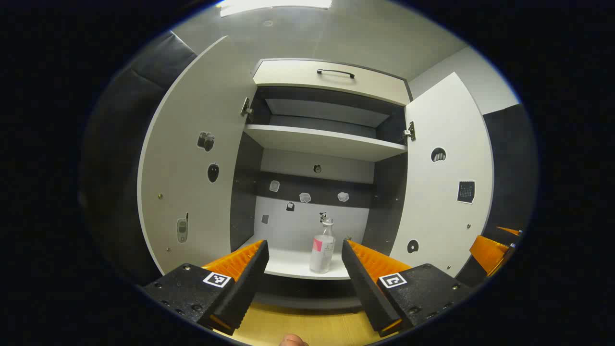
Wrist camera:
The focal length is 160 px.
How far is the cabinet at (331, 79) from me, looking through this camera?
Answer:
37.5 centimetres
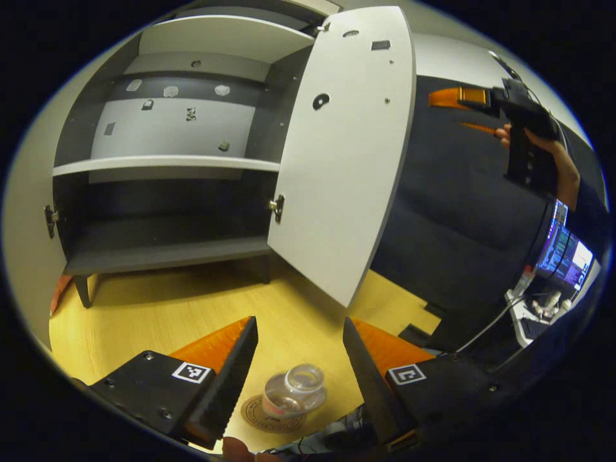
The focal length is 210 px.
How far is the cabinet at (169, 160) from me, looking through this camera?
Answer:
24.8 centimetres
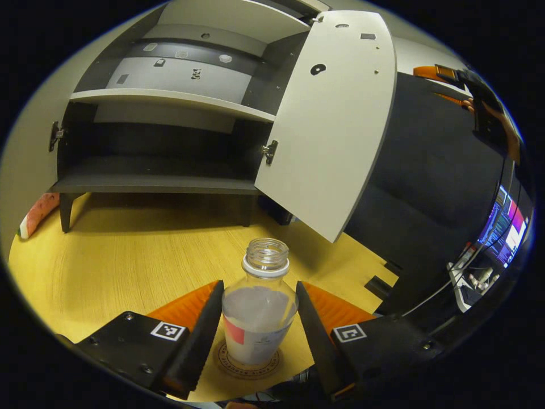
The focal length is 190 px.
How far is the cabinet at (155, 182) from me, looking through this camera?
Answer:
28.7 centimetres
